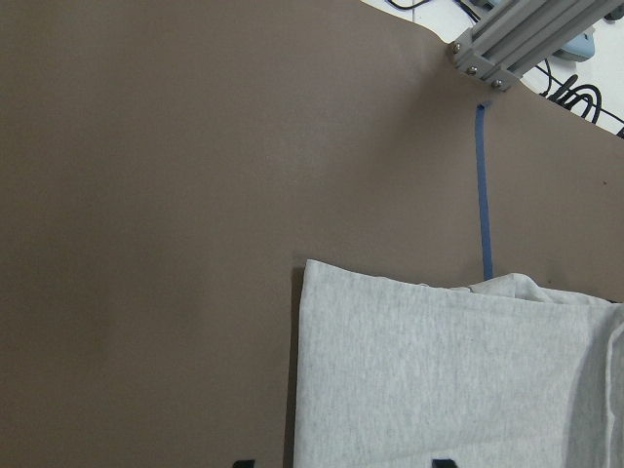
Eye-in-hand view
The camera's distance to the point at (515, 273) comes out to 38.2 cm.
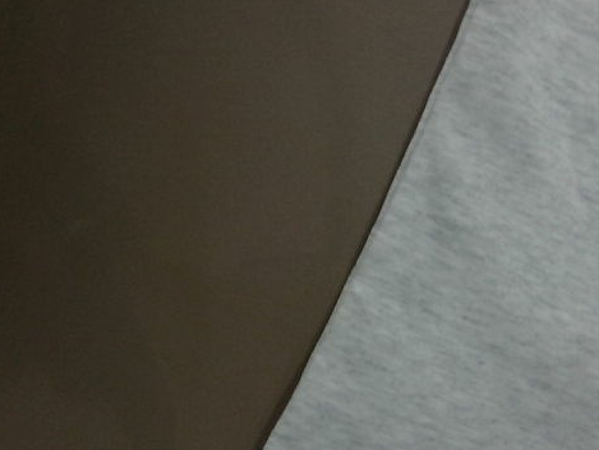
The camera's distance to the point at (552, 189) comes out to 18.4 cm.
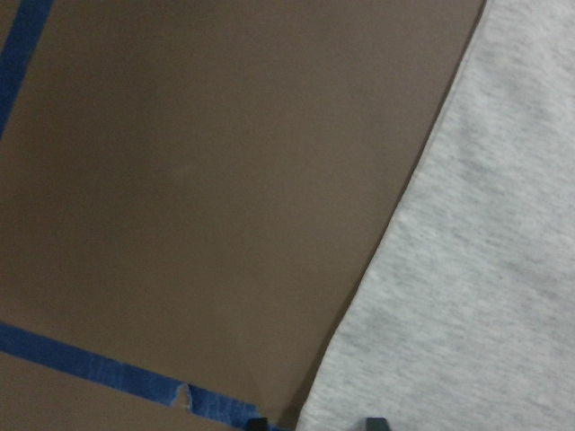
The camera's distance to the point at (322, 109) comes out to 15.1 cm.
